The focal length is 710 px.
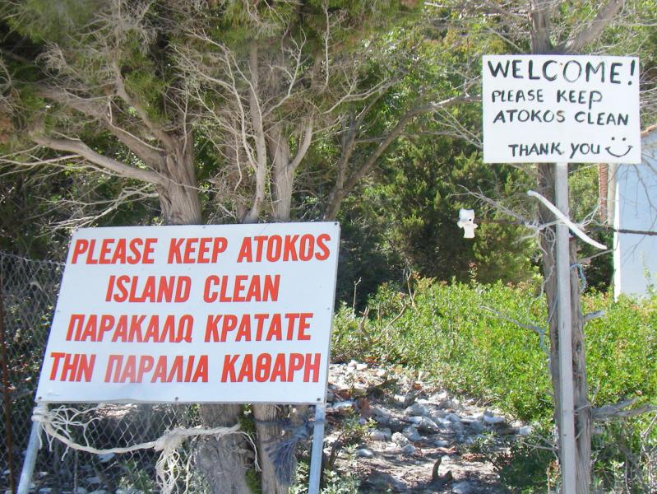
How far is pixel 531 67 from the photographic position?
372 centimetres

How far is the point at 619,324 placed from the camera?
706cm

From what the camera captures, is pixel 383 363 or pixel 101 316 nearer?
pixel 101 316

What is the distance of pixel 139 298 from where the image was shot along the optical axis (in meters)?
4.11

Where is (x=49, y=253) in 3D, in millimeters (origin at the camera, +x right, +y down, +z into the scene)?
(-2598, 57, 6617)

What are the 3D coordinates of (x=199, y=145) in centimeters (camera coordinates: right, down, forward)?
(-95, -75, 522)

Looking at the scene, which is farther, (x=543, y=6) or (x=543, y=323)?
(x=543, y=323)

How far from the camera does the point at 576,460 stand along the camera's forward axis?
3.96 metres

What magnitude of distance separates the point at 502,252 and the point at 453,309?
22.7 ft

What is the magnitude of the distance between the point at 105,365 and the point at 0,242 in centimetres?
304

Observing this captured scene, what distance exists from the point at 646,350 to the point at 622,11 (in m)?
3.39

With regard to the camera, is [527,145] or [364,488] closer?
[527,145]

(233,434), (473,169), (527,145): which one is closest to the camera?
(527,145)

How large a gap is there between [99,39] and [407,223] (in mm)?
13920

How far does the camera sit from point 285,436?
4.38 metres

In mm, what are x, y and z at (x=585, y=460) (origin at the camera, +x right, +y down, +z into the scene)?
(1435, 1194, 3973)

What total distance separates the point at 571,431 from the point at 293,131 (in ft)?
7.80

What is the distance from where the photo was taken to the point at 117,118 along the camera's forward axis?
4.46m

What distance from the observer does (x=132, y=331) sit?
4039 millimetres

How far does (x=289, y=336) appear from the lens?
380 centimetres

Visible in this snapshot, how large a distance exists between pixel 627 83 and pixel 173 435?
3089mm

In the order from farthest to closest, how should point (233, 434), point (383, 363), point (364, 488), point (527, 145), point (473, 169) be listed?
point (473, 169), point (383, 363), point (364, 488), point (233, 434), point (527, 145)

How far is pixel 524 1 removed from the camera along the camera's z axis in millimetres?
4555
